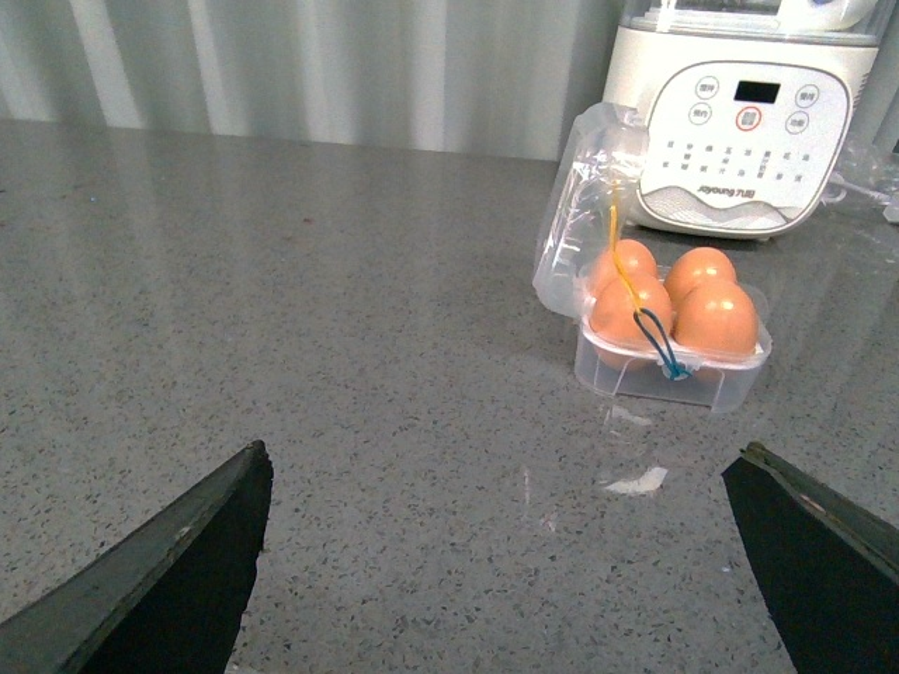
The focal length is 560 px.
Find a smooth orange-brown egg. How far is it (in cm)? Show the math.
Position in the image: (717, 326)
Edge pixels: (677, 318), (757, 318)
Span in the image = 757 - 677 = 80 px
Physical span ~ 3.9 cm
Distance from the camera = focal length * physical span / span in the image = 560 * 3.9 / 80 = 27.3 cm
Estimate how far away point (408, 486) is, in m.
0.25
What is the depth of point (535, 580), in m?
0.21
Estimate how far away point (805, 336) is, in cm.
38.3
